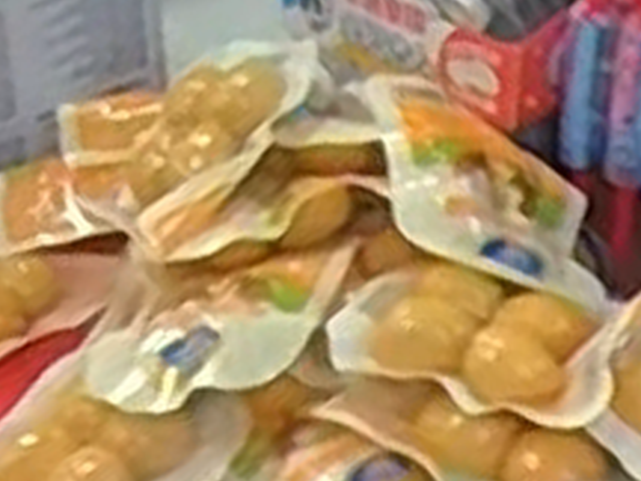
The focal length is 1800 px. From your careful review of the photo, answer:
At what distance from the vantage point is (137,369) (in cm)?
52.0

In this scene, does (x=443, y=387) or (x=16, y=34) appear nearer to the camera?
(x=443, y=387)

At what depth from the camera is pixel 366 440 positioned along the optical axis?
51.8cm

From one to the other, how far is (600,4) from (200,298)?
0.159 meters

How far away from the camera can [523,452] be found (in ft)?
1.652

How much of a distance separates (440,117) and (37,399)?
0.154m

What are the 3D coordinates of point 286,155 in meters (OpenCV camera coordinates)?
(-0.011, -0.027, 0.587)

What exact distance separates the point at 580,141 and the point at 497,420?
0.136 m

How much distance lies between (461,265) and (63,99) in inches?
8.14

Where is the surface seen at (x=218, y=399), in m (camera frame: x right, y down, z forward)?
(-0.030, 0.046, 0.527)

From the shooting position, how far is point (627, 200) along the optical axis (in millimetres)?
599

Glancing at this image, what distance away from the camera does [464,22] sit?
0.602 meters

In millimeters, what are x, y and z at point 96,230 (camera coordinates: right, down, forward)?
(-77, -4, 616)

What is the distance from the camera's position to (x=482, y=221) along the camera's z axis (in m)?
0.549

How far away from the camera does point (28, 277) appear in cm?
61.1

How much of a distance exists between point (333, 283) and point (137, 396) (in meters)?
0.073

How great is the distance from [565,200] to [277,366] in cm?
12.2

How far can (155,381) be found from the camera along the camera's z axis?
0.517 m

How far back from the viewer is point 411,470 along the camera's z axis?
1.678ft
